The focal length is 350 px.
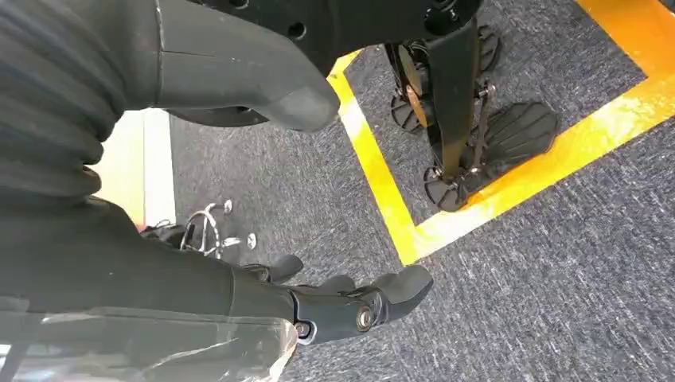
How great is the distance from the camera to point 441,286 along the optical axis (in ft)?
2.333

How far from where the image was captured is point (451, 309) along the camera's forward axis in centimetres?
68.9

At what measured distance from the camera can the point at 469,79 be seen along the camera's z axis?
1.283 feet

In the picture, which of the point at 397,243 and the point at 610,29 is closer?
the point at 610,29

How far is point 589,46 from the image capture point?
58.6cm

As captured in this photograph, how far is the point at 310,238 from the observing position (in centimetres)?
100.9

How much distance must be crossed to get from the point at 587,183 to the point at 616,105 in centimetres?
13.1

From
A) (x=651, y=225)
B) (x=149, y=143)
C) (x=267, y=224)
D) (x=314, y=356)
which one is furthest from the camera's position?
(x=149, y=143)

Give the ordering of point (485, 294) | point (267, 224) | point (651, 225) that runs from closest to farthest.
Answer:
point (651, 225) < point (485, 294) < point (267, 224)

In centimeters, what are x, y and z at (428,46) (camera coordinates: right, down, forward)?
(8.8, -14.2, 33.2)

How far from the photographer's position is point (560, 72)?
2.000 feet

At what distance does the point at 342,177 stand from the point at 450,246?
36.8 cm

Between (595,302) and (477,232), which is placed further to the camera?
(477,232)

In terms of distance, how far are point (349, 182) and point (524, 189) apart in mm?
442

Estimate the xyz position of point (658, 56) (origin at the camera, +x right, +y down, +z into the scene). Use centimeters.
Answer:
(48.8, -20.9, 52.0)

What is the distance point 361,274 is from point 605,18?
69.5cm

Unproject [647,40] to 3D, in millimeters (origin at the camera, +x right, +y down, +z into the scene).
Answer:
(482, -238, 532)

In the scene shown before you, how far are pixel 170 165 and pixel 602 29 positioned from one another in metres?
1.891

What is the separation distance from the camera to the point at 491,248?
2.141 feet

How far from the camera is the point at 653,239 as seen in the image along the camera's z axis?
0.497 meters

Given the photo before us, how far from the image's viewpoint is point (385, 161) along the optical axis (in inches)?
34.02

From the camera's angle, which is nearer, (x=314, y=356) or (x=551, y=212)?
(x=551, y=212)

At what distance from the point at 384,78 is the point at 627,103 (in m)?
0.530
